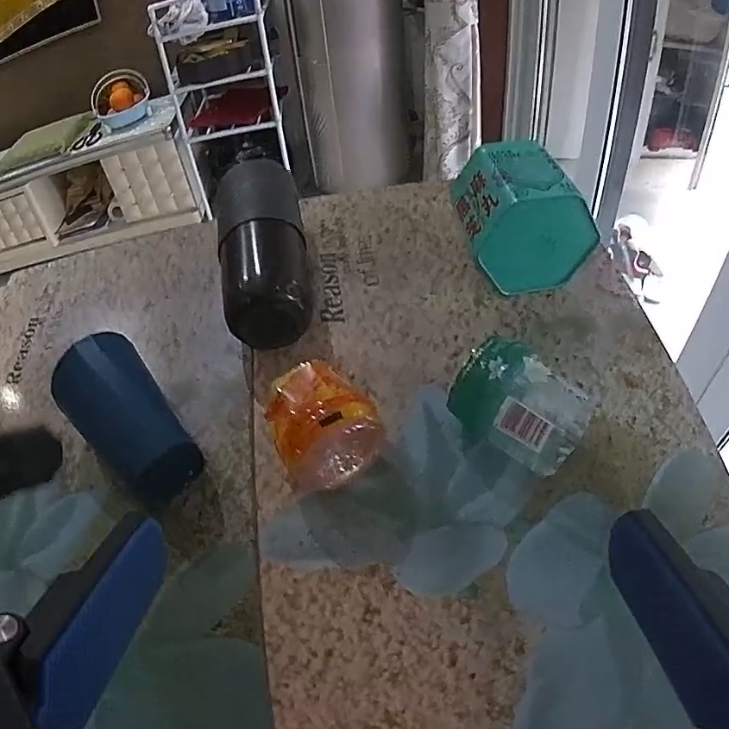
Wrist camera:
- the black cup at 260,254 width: 7 cm
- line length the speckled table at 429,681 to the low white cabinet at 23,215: 205 cm
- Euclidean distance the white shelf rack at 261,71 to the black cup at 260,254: 129 cm
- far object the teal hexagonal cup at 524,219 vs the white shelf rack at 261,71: The white shelf rack
